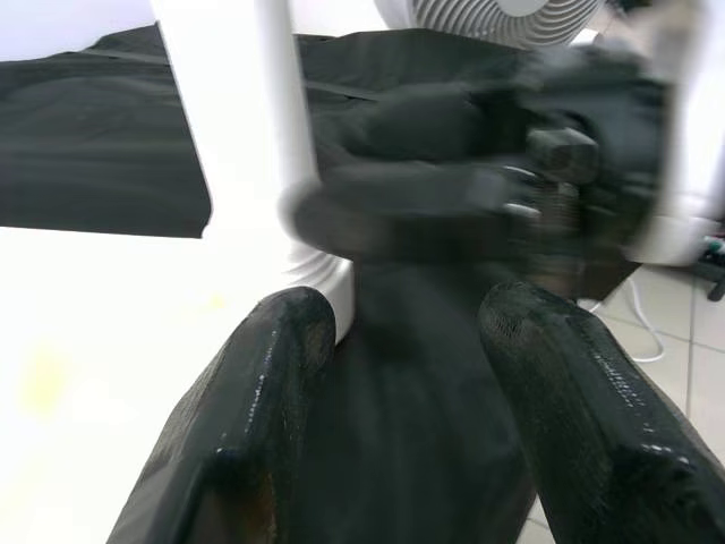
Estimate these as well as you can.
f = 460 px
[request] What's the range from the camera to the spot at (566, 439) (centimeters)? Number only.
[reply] 6
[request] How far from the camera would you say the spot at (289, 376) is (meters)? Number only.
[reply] 0.07
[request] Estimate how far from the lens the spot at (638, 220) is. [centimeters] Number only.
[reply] 11
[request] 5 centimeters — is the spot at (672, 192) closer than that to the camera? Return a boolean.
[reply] false
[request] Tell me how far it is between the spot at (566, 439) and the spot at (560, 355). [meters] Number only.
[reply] 0.01
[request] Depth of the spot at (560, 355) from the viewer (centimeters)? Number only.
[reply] 7
